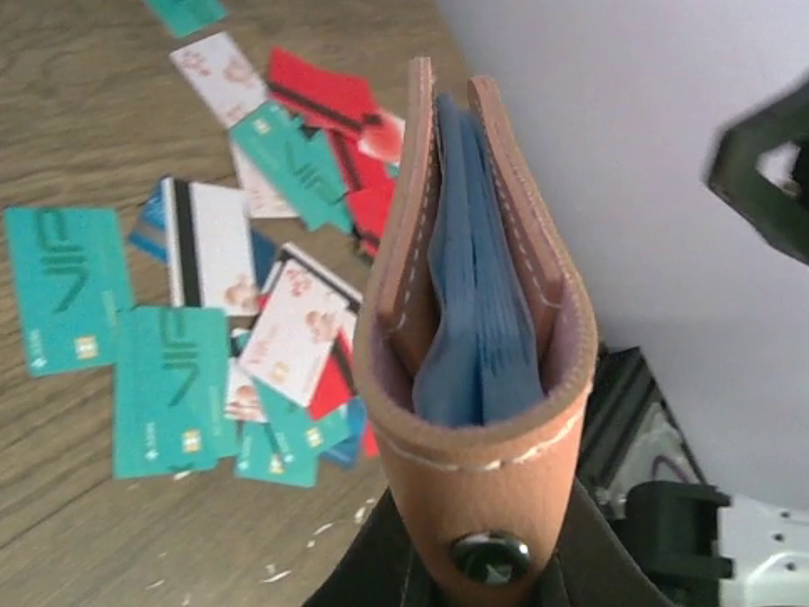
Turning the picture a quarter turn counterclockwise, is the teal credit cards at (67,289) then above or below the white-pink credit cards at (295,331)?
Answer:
below
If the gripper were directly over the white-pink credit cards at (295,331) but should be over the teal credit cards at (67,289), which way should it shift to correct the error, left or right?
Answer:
left
